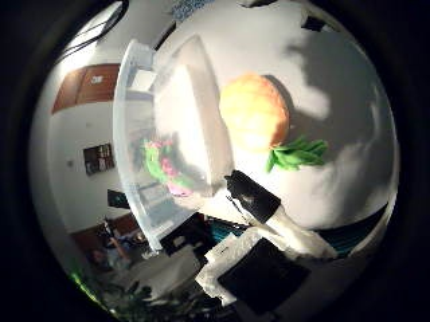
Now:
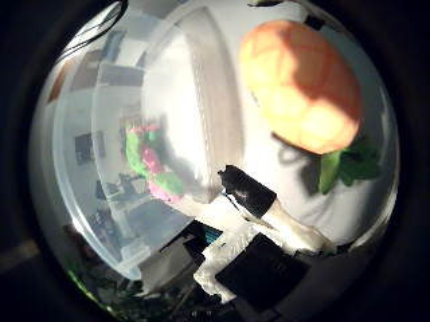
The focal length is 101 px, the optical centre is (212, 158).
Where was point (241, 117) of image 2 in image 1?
[231, 129]
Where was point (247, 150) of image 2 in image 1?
[238, 154]
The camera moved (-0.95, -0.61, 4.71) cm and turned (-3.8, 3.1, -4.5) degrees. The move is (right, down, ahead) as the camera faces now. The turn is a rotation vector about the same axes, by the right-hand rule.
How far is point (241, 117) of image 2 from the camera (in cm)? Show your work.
In image 1: (231, 129)
Lens distortion: small
With the camera's turn undone = (231, 129) rotated by (3.8, -3.1, 4.5) degrees = (228, 123)
Shift in x = 228 - 241 = -13 px
Pixels from centre = 228 - 212 = 16 px
Depth = (focal length · move right - pixels from centre · move ahead) / shift = (101 · (-0.95) - 16 · 4.71) / (-13) = (-95.95 - 75.36) / (-13) = -171.31 / (-13) = 13.2 cm
